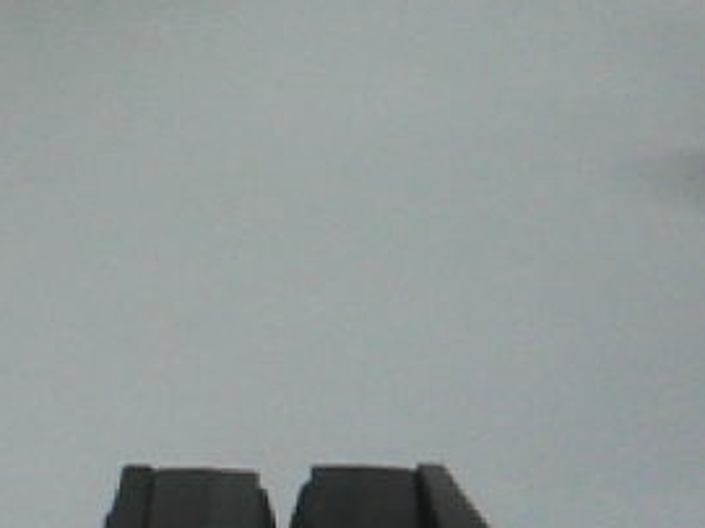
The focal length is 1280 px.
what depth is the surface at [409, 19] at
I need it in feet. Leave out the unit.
8.4
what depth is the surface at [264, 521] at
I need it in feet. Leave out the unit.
0.5
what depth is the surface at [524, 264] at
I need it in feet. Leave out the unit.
6.0
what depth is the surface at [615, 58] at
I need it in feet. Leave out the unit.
7.9
